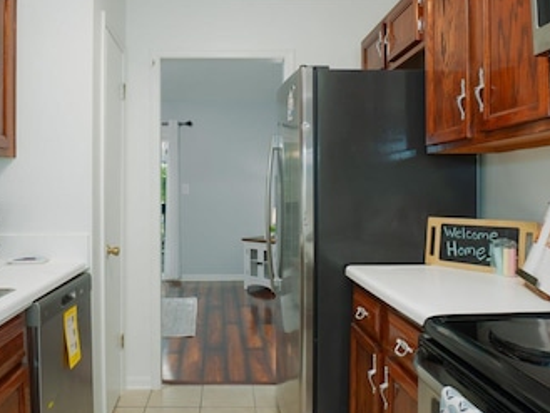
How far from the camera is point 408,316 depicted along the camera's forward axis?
4.76 feet

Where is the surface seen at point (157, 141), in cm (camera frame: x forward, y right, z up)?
(288, -72, 40)

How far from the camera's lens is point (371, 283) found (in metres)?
1.76

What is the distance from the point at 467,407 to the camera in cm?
101

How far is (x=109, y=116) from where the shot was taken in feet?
7.83

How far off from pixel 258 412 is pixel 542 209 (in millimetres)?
1712

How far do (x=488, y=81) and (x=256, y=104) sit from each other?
4.64 meters

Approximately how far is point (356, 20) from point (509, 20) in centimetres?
161

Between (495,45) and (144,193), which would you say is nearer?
(495,45)

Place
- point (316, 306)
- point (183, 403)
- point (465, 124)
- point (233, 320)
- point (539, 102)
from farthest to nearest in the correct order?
point (233, 320) → point (183, 403) → point (316, 306) → point (465, 124) → point (539, 102)

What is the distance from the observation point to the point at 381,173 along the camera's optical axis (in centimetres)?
211

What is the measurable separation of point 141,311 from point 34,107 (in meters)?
1.39

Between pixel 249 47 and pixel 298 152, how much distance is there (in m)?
1.16

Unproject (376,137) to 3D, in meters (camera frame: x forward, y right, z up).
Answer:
(2.10, 0.42, 0.30)

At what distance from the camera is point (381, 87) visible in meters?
2.09

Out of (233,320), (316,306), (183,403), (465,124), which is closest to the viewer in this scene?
(465,124)

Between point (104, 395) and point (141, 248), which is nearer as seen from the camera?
point (104, 395)

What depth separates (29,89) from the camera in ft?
6.77

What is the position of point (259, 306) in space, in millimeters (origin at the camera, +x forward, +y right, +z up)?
(4840, -170, -977)

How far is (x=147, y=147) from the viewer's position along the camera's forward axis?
9.40 feet

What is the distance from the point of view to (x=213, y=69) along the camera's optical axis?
4414 millimetres

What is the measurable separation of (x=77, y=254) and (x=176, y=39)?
1.50 metres

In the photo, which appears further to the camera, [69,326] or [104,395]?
[104,395]
